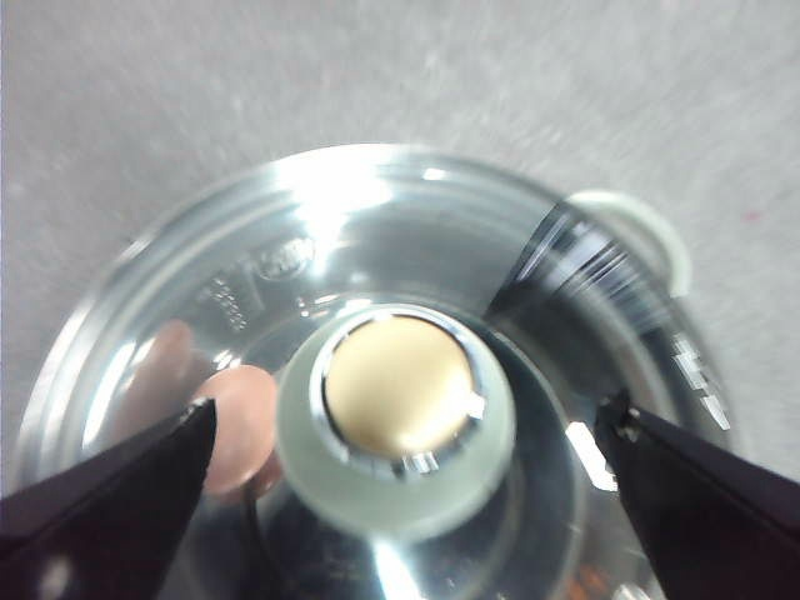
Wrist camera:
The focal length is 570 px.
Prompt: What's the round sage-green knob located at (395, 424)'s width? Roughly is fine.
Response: 4 cm

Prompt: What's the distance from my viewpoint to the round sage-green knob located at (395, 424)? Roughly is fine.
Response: 15 cm

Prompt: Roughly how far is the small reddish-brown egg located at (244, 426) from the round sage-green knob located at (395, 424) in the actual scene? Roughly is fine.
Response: 13 cm

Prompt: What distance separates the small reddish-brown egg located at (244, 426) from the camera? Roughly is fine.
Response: 26 cm

